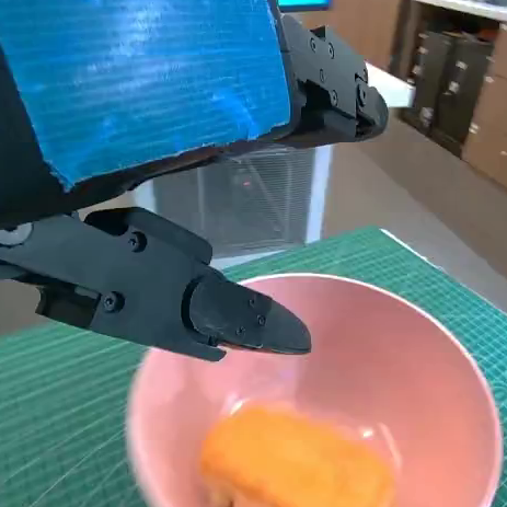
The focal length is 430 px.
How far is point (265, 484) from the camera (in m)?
0.220
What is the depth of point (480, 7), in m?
2.506
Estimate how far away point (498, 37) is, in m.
2.368
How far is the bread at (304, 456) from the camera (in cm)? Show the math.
Actual span ≈ 10.9 cm
Edges: (199, 456), (385, 456)
Span in pixels = 385 − 199 = 186 px
Distance from the camera = focal length × actual span ÷ span in pixels = 430 × 10.9 ÷ 186 = 25.2 cm
